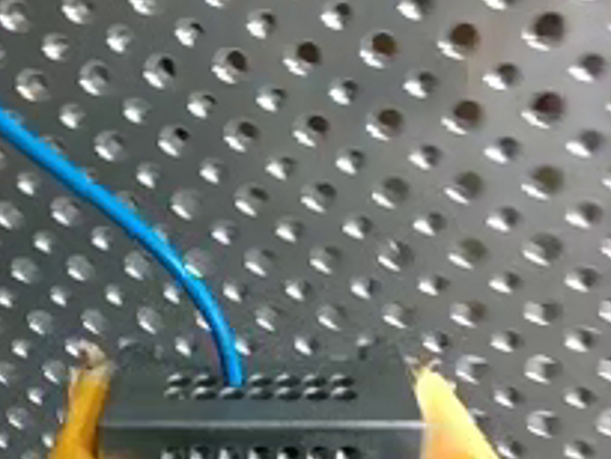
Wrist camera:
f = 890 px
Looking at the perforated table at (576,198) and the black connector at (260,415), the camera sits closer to the black connector.
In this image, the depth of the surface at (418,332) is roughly 11 inches.
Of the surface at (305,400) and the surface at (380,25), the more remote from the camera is the surface at (380,25).
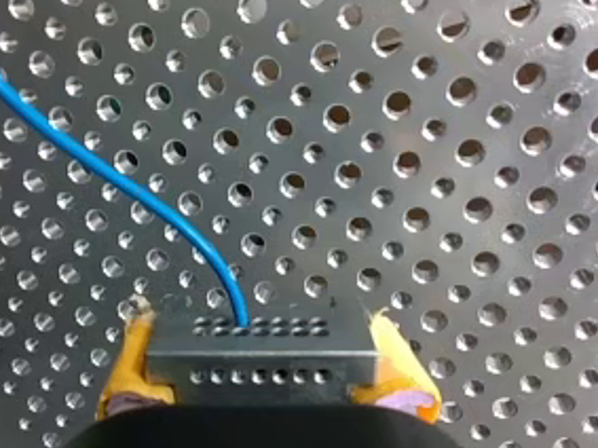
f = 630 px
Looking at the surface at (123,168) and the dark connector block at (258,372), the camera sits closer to the dark connector block at (258,372).
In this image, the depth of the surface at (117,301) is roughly 10 inches.
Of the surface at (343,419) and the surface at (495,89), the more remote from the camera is the surface at (495,89).
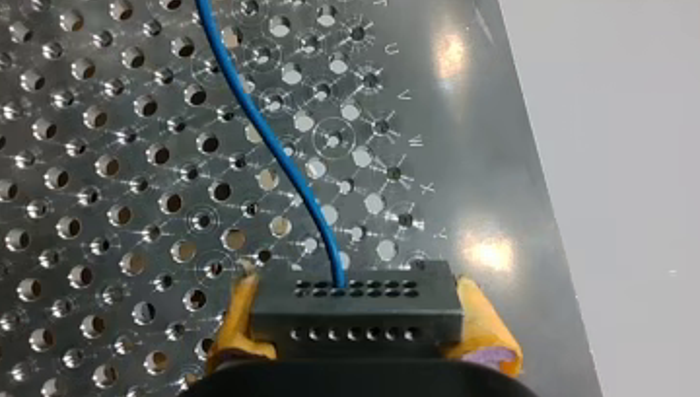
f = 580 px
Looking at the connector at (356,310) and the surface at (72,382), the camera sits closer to the connector at (356,310).
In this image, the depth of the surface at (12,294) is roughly 9 inches.
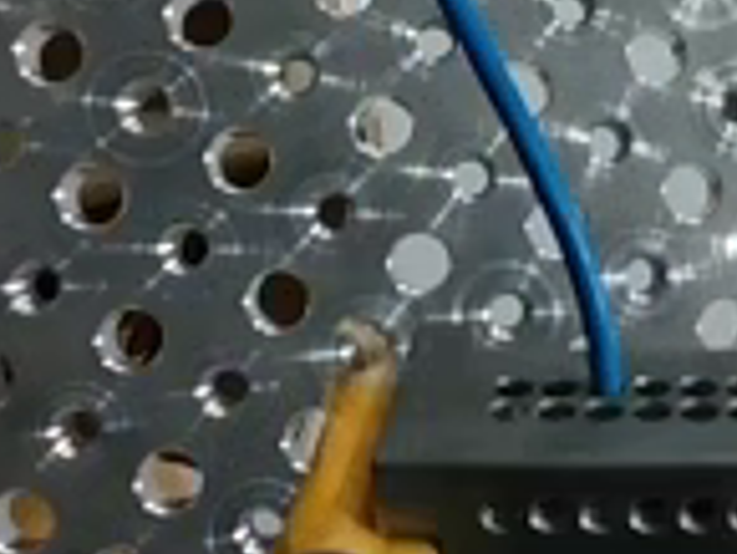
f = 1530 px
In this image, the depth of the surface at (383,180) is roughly 8 inches.
